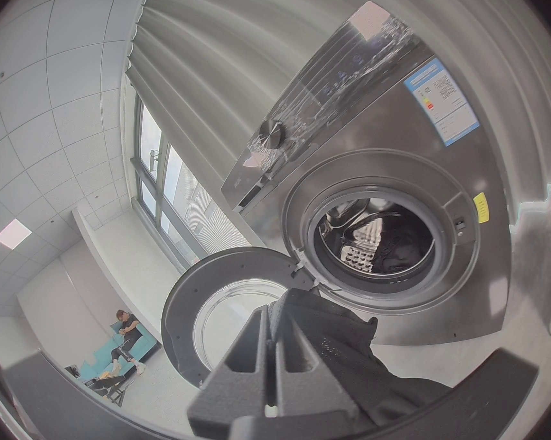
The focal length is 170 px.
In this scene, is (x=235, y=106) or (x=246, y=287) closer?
(x=246, y=287)

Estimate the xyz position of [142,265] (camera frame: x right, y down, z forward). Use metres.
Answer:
(-2.837, 0.983, 2.898)

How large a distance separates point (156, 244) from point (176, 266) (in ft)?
2.29

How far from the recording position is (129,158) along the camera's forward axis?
216.5 centimetres

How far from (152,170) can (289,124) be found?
8.393 ft

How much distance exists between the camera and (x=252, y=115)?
750mm

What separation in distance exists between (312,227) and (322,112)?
251mm

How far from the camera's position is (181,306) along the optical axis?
33.3cm

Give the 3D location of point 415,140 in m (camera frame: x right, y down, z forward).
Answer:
(0.204, -0.116, 0.186)

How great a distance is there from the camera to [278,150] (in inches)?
12.52

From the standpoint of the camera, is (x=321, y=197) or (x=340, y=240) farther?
(x=340, y=240)

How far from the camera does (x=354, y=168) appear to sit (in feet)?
0.89

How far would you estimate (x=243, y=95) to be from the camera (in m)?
0.72

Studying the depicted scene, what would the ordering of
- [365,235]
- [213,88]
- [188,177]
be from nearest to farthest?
[365,235] < [213,88] < [188,177]

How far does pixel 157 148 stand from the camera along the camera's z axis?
1776 millimetres

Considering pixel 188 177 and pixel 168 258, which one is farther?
pixel 168 258

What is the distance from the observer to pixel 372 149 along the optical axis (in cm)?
23.2

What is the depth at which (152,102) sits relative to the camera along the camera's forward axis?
1017mm

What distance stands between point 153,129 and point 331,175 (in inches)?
93.48

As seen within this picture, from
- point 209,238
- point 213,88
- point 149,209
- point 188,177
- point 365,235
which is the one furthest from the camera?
point 149,209

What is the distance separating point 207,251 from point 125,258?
6.979ft

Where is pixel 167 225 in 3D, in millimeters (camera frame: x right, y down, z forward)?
(-2180, 111, 3006)

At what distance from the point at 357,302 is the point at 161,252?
4.00 metres
